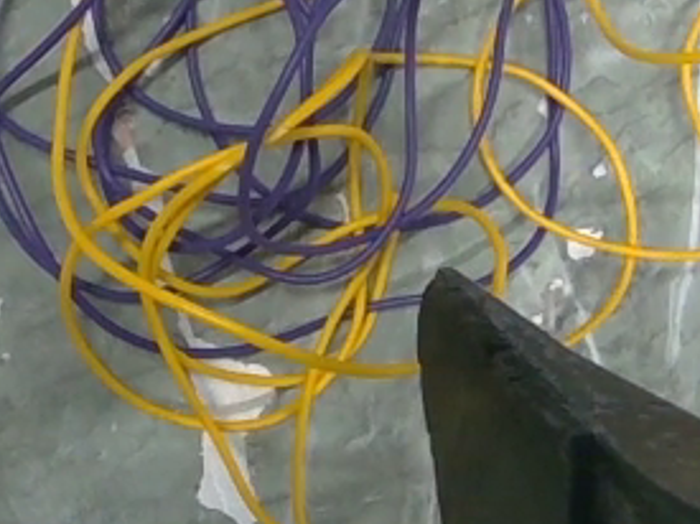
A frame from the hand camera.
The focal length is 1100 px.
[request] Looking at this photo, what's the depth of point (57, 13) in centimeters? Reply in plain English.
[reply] From the lens, point (57, 13) is about 19.4 centimetres away.
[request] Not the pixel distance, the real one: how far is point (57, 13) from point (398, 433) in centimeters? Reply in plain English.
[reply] The actual distance between point (57, 13) and point (398, 433) is close to 10.5 centimetres.
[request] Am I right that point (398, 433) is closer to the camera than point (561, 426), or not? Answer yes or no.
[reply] No
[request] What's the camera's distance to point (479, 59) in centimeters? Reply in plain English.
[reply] The z-distance from the camera to point (479, 59) is 22.0 centimetres.
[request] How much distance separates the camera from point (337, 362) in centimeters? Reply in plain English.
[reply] Point (337, 362) appears at a camera distance of 21.0 centimetres.
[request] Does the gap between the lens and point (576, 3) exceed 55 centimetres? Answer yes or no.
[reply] No
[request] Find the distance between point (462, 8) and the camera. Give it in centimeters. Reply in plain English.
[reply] The camera sees point (462, 8) at a depth of 22.1 centimetres.
